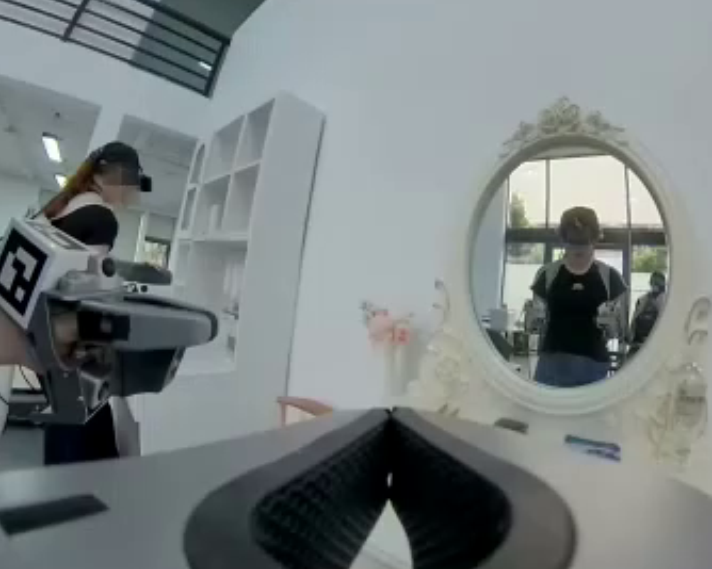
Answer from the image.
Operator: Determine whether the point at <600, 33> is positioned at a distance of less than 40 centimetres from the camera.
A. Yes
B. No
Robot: B
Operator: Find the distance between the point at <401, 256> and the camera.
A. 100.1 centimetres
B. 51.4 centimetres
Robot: A
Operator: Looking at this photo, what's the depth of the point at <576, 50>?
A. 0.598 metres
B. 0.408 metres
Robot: A
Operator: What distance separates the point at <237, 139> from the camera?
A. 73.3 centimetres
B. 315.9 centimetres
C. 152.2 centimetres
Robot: C
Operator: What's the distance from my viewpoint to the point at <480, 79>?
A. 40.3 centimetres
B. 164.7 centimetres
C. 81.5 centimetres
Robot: C
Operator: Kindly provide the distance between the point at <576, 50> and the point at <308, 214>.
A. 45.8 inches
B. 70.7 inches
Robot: A
